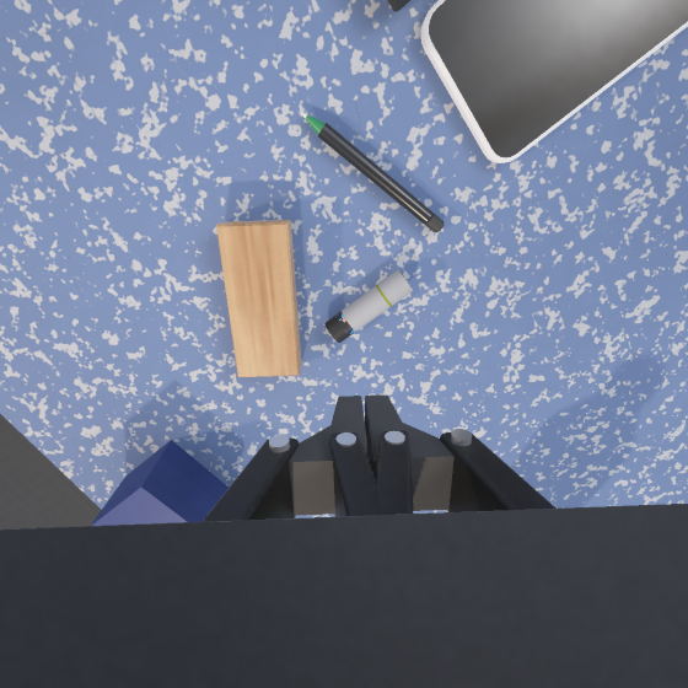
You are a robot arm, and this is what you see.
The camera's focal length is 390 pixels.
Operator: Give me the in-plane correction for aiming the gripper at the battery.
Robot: 1.0 cm right; 0.4 cm up
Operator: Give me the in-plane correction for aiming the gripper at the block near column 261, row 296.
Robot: 4.6 cm left; 1.1 cm up
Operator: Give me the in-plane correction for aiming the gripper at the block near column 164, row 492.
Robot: 10.6 cm left; 9.8 cm down
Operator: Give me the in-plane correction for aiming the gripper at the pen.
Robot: 1.2 cm right; 6.9 cm up
